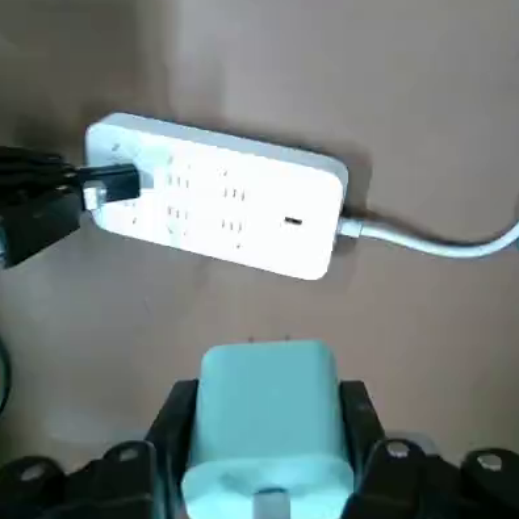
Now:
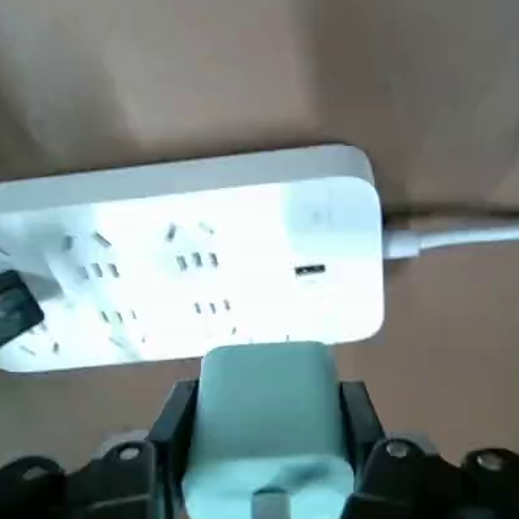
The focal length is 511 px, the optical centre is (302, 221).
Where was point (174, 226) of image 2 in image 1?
[228, 170]
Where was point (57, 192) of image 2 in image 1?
[173, 131]
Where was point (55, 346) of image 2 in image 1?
[134, 219]
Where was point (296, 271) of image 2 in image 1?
[285, 219]
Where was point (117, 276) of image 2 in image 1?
[187, 188]
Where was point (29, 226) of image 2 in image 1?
[152, 144]
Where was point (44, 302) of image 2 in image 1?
[142, 189]
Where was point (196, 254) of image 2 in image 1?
[234, 190]
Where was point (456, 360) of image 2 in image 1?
[372, 330]
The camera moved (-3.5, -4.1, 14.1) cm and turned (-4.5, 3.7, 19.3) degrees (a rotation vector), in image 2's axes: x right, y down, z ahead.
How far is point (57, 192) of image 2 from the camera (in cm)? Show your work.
In image 1: (173, 131)
Lens distortion: small
Corrected for the turn = (173, 131) rotated by (4.5, -3.7, -19.3) degrees = (105, 143)
Disparity in y = 143 - 192 = -49 px
Pixels from centre = 143 - 221 = -78 px
Depth = (focal length · move down - pixels from centre · move ahead) / disparity = (511 · (-4.1) - (-78) · 14.1) / (-49) = (-2095.1 - (-1099.8)) / (-49) = -995.3 / (-49) = 20.3 cm
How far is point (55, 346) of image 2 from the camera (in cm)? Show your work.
In image 1: (134, 219)
Lens distortion: small
Corrected for the turn = (134, 219) rotated by (4.5, -3.7, -19.3) degrees = (100, 242)
Disparity in y = 242 - 346 = -104 px
Pixels from centre = 242 - 221 = 21 px
Depth = (focal length · move down - pixels from centre · move ahead) / disparity = (511 · (-4.1) - 21 · 14.1) / (-104) = (-2095.1 - 296.1) / (-104) = -2391.2 / (-104) = 23.0 cm
